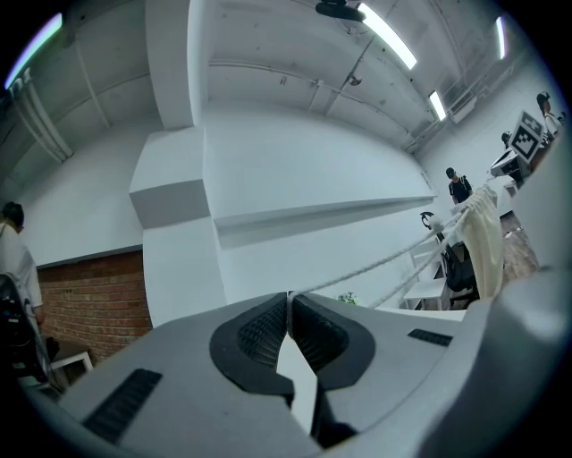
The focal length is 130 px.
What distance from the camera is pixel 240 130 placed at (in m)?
1.067

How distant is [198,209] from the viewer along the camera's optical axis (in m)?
0.642

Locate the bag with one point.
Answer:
(483, 241)

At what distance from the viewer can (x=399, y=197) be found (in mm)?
1517

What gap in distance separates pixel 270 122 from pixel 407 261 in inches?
90.88

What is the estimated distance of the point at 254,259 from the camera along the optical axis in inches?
33.51

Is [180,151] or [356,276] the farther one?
[356,276]

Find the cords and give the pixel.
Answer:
(383, 262)

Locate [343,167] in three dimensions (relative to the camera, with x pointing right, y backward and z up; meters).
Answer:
(0.619, -1.293, 0.616)

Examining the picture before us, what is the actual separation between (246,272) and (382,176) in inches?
77.80

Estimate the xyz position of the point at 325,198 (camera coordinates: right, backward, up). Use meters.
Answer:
(0.326, -1.040, 0.224)

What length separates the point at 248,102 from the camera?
1310 mm

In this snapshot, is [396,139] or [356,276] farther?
[396,139]

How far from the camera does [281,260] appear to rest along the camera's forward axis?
2.963 feet

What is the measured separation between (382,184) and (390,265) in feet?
3.248

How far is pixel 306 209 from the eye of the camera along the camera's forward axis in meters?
1.017

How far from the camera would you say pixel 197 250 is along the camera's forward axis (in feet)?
1.979

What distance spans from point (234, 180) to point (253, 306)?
2.995 ft

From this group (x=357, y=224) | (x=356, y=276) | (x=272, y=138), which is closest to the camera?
(x=356, y=276)
